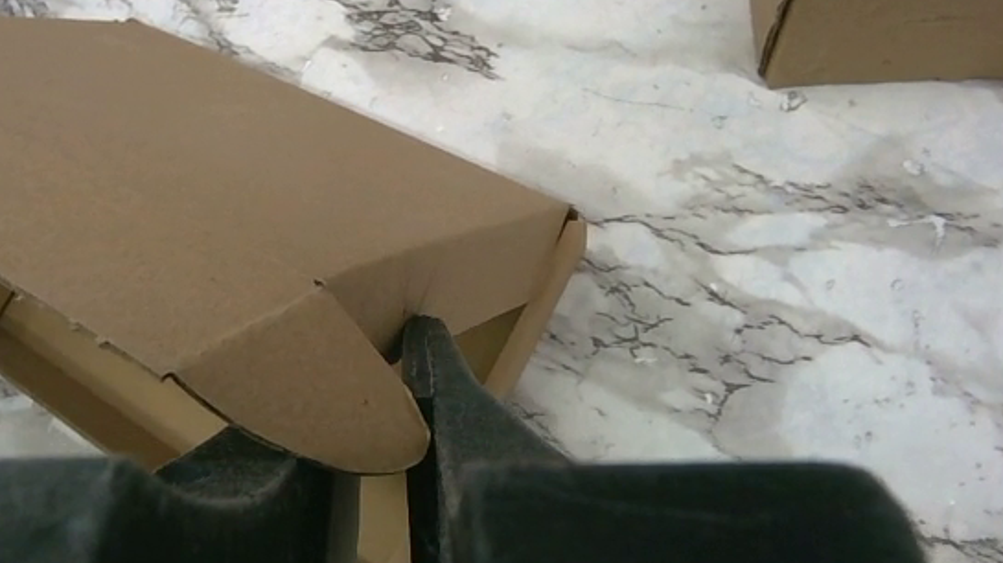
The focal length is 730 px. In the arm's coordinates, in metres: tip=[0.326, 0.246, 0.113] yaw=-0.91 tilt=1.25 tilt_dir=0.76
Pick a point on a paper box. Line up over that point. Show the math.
Paper box: at (197, 245)
Going straight down, the gripper lands at: (386, 329)
Error right in the picture ≈ -0.016 m
Error up in the picture ≈ 0.004 m
Picture right, in the arm's axes = (cos(yaw), sin(yaw)) = (cos(-0.91), sin(-0.91)) = (0.614, -0.790)
Picture up, in the arm's axes = (-sin(yaw), cos(yaw)) = (0.790, 0.614)
Move = error right * picture right + error up * picture up = -0.016 * (0.614, -0.790) + 0.004 * (0.790, 0.614) = (-0.007, 0.015) m
New position = tip + move = (0.326, 0.246) + (-0.007, 0.015) = (0.319, 0.261) m
Length of the move = sqrt((-0.007)^2 + 0.015^2) = 0.017 m
Lined up to begin with (within 0.02 m)? 0.017 < 0.02, so yes
